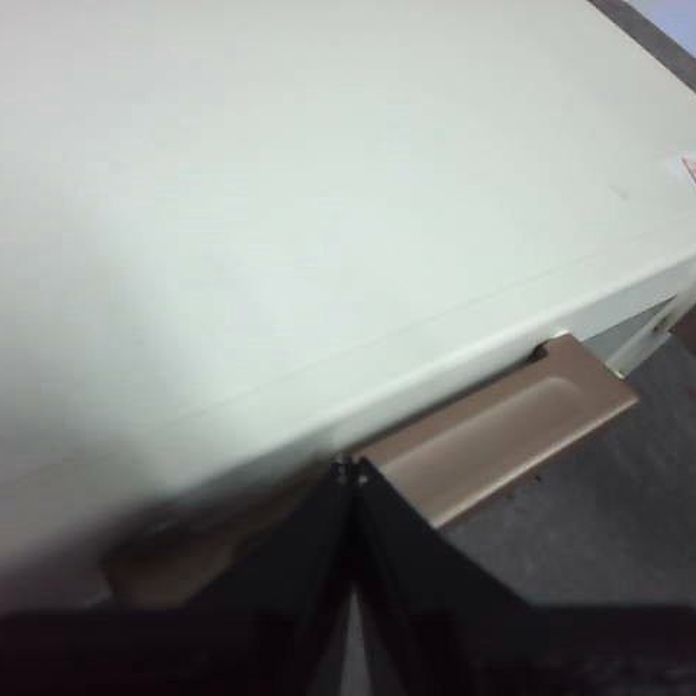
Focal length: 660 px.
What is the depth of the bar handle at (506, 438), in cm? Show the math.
Actual span ≈ 2.3 cm
Endpoints: (478, 391), (527, 472)
Apparent span = √((527 − 478)² + (472 − 391)²) = 95 px
Distance = focal length × actual span ÷ apparent span = 660 × 2.3 ÷ 95 = 16.0 cm
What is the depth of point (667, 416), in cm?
44.6
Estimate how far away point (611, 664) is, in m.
0.051
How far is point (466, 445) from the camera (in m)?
0.154
